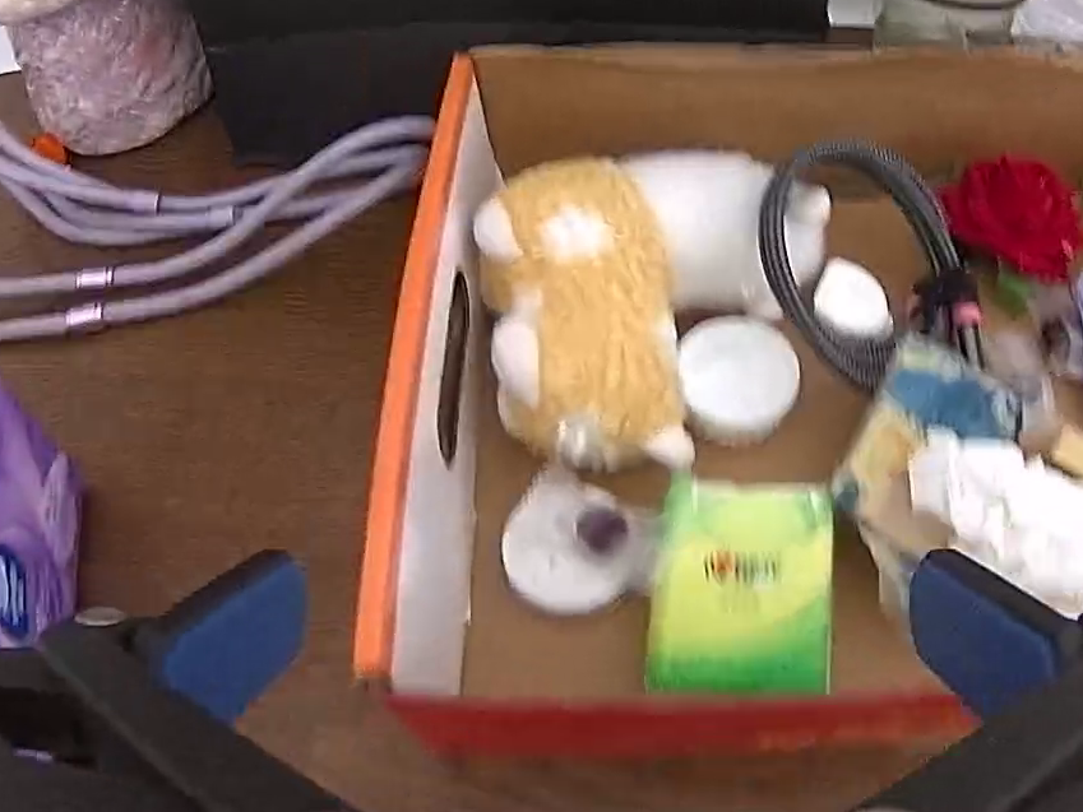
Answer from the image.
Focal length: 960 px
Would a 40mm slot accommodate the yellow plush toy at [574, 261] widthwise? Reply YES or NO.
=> NO.
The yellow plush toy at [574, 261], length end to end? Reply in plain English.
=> My estimate is 99mm.
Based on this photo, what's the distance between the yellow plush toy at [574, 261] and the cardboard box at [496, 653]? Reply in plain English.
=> Estimated: 118mm.
